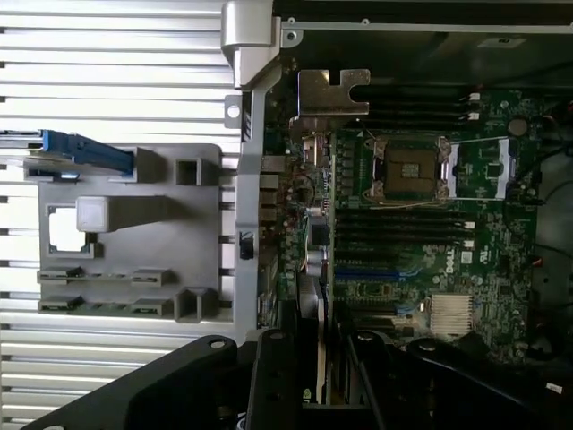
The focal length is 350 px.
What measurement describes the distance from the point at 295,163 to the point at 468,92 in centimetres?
19.7

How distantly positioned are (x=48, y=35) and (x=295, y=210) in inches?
14.28

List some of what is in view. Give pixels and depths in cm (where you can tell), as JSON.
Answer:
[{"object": "silver notched bracket", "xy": [334, 92]}, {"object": "pale narrow strip", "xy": [322, 345], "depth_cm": 13.8}]

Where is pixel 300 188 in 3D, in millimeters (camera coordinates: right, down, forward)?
(16, -34, 392)

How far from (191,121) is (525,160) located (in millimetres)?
378

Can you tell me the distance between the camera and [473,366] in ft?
0.307

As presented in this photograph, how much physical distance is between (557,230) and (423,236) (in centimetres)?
15.8

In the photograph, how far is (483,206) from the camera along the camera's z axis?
38.4cm

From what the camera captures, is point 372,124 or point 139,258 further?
point 139,258

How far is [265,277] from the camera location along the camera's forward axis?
11.36 inches

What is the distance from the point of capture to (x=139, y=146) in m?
0.413

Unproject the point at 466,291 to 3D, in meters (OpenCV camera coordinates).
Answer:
(0.203, 0.081, 0.392)

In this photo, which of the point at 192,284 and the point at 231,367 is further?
the point at 192,284

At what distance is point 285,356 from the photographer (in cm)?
10.0

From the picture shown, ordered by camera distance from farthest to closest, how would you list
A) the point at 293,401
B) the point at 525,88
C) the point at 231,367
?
the point at 525,88 → the point at 231,367 → the point at 293,401

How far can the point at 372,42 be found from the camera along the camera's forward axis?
26.5cm

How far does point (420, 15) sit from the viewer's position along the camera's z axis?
9.21 inches

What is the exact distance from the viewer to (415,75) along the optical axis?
353 mm
